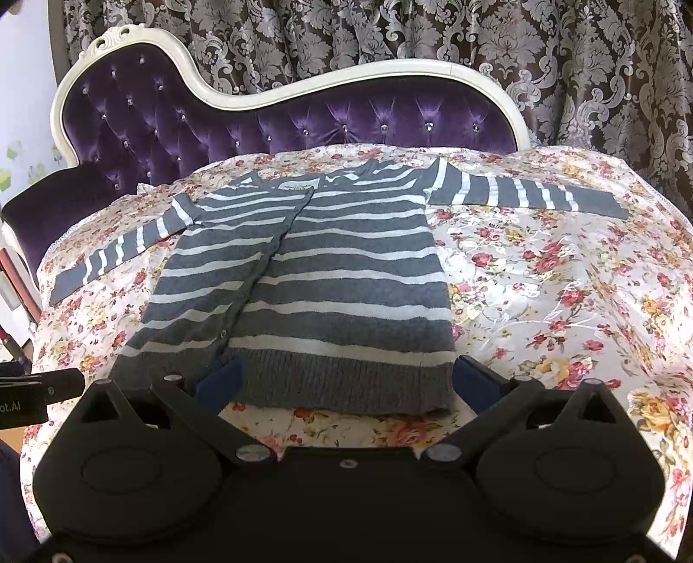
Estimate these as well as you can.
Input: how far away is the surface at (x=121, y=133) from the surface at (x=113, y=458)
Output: 968 millimeters
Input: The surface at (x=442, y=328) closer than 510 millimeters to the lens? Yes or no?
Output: yes
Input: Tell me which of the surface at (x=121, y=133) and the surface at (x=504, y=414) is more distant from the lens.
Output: the surface at (x=121, y=133)
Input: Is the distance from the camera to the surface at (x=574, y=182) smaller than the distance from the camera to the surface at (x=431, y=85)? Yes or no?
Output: yes
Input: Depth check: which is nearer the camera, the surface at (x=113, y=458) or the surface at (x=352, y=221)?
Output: the surface at (x=113, y=458)
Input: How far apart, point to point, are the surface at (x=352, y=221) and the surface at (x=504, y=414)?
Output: 321 millimeters
